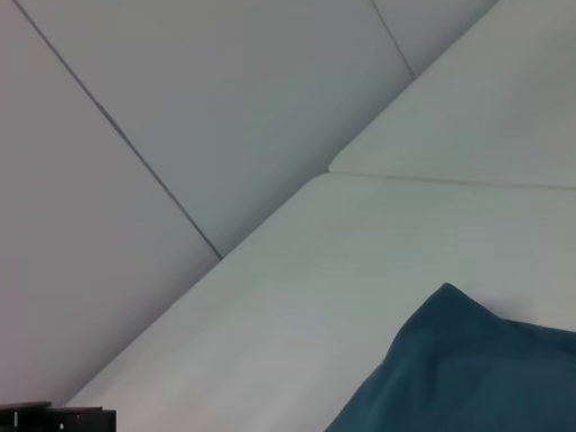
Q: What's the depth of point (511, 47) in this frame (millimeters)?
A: 837 millimeters
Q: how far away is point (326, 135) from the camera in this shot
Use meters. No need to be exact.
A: 0.93 meters
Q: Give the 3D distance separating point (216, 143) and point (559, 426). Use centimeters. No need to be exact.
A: 58 centimeters
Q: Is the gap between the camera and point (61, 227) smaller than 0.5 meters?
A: no
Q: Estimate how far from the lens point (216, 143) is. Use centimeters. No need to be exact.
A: 86 centimeters
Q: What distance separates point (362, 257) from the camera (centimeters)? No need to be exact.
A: 65 centimeters
